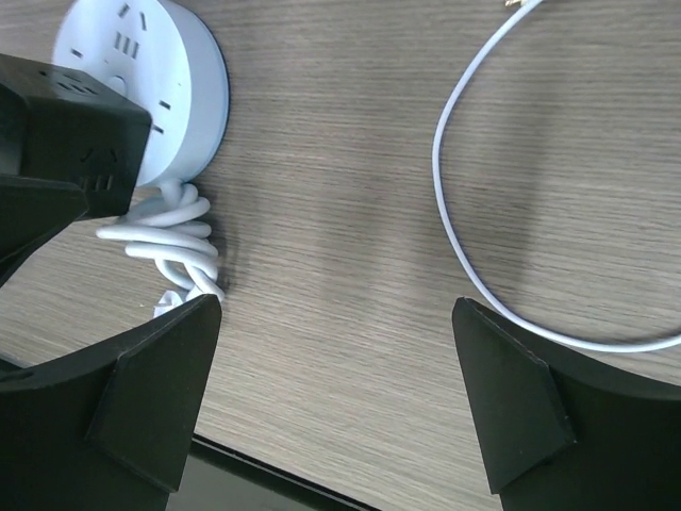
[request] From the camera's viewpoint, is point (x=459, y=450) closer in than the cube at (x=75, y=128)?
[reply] no
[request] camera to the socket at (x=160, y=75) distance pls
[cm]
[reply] Depth: 20.0 centimetres.
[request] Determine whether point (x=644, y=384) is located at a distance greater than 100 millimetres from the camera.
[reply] no
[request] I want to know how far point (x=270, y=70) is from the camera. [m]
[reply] About 0.211 metres.
